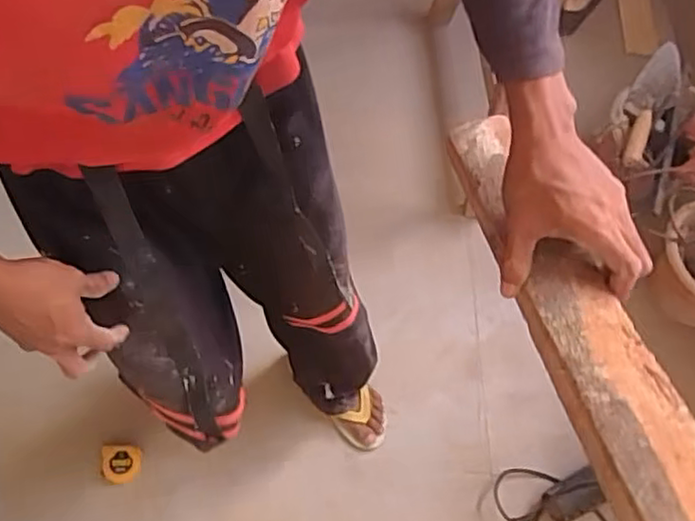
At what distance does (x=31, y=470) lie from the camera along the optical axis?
1089 millimetres

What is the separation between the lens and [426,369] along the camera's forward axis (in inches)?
51.39

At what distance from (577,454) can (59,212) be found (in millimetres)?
1010

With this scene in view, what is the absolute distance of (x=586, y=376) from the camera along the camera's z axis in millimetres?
415

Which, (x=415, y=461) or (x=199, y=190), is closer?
(x=199, y=190)

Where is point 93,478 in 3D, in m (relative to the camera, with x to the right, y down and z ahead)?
(-0.452, 0.387, 1.097)

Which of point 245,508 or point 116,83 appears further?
point 245,508

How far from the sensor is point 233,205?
0.654m

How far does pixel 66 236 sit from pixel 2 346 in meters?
0.800

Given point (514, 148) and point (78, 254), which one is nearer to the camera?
point (514, 148)

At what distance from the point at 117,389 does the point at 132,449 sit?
0.408ft

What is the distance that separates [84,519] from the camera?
1.063 meters

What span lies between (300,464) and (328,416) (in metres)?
0.105

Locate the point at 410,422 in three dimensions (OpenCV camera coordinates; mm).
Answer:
(114, 311, 1245)

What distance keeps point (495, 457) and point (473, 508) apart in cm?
10.1

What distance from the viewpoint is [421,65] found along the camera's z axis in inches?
66.68

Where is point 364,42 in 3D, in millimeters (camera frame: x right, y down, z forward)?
(38, -580, 1722)

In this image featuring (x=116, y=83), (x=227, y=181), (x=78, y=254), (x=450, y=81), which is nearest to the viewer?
(x=116, y=83)

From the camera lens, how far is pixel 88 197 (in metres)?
0.514

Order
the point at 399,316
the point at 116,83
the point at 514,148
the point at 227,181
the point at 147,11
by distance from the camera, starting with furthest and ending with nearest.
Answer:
1. the point at 399,316
2. the point at 227,181
3. the point at 514,148
4. the point at 116,83
5. the point at 147,11

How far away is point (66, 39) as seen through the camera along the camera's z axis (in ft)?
0.945

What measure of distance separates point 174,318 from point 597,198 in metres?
0.370

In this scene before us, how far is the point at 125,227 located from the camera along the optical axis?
51.4cm
